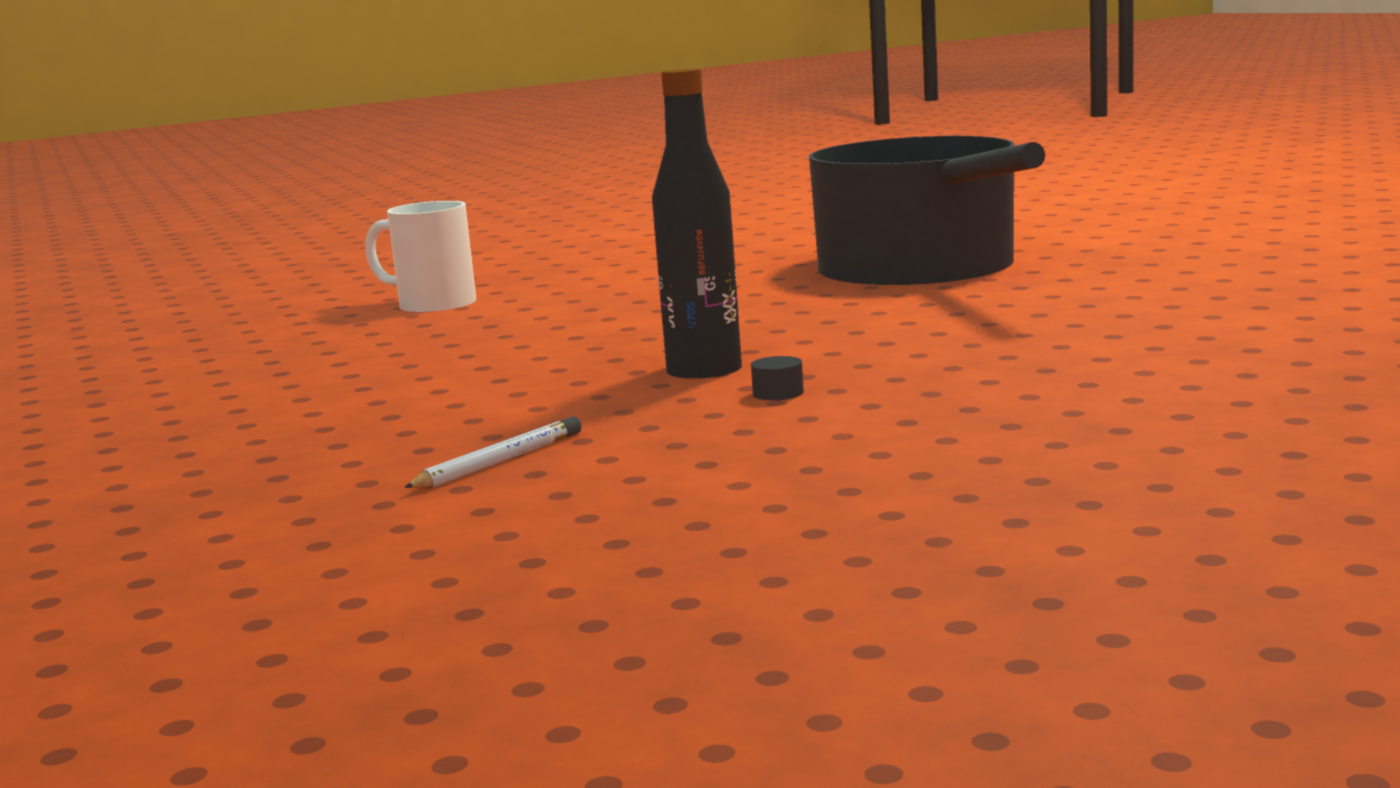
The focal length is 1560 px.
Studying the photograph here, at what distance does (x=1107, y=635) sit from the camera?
0.714 meters

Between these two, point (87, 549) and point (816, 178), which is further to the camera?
point (816, 178)

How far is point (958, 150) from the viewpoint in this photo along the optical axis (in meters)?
1.611

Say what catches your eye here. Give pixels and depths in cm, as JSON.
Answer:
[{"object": "bottle", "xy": [694, 241], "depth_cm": 117.4}, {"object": "marker", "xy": [496, 453], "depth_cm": 102.6}]

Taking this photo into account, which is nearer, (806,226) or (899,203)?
(899,203)

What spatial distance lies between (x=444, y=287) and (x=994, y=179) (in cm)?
53.6

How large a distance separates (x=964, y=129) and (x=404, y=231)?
53.91 inches

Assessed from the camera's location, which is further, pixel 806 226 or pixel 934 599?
pixel 806 226

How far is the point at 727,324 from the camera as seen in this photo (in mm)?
1200

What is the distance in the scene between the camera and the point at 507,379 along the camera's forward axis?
49.04 inches

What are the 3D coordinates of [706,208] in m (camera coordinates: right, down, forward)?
(0.005, -0.139, 1.170)

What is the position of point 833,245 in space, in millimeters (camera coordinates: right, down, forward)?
(129, -143, 1510)

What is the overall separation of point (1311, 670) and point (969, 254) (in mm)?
844

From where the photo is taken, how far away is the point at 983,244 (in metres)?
1.478

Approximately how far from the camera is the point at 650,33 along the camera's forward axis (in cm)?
450.4

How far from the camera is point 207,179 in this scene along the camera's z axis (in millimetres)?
2766

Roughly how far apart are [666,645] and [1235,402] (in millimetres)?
492

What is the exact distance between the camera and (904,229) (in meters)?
1.459
